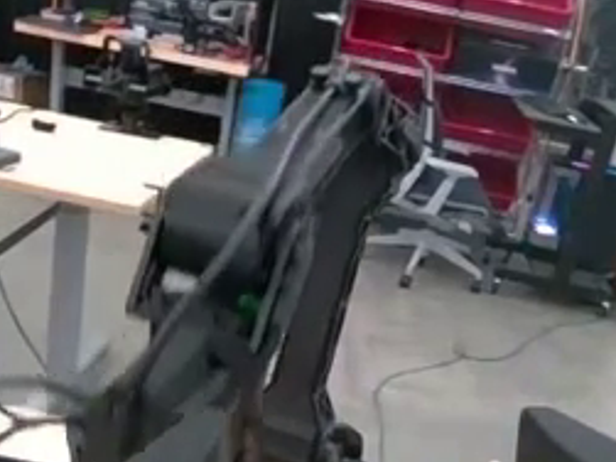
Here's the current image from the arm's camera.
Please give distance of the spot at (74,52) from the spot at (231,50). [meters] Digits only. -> 0.85
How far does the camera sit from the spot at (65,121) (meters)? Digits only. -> 2.42
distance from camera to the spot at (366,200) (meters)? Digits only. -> 0.62
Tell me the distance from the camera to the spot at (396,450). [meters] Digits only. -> 2.49
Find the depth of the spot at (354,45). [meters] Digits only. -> 4.35
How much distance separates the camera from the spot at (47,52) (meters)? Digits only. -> 4.58
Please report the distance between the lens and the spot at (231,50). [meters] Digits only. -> 4.32
